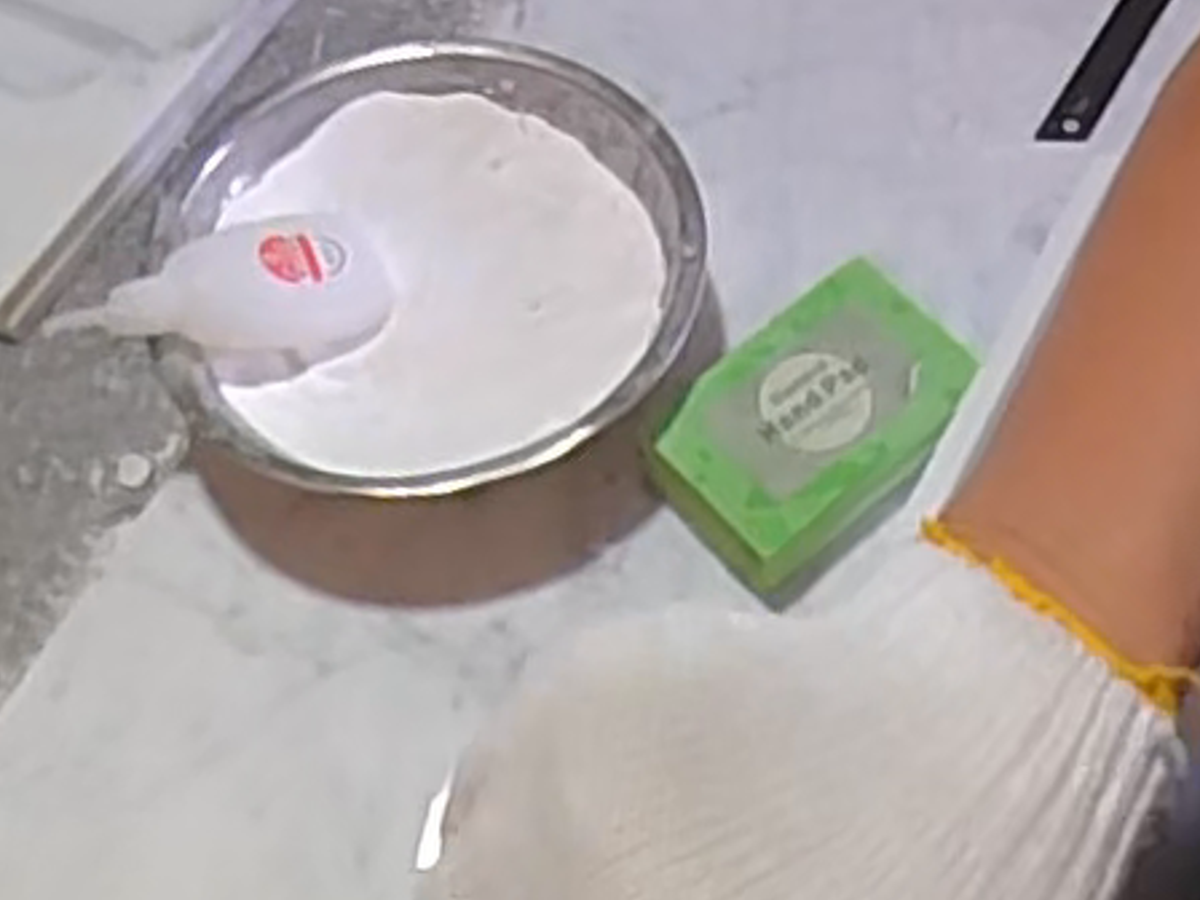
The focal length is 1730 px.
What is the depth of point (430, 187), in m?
0.51
